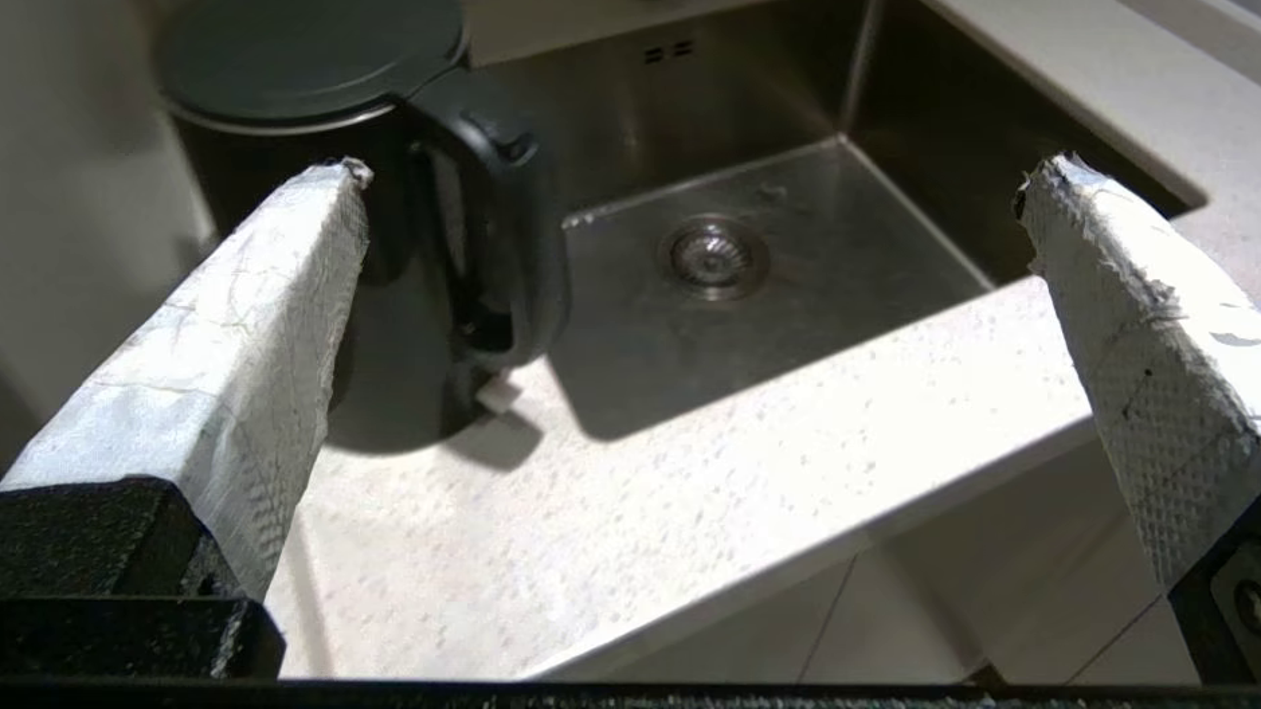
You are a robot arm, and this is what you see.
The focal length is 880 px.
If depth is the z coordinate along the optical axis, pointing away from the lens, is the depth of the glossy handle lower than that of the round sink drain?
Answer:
Yes.
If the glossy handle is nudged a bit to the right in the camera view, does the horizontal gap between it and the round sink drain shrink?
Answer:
Yes.
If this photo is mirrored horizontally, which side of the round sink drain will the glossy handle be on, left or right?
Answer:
Right.
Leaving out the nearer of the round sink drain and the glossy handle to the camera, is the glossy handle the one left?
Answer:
No.
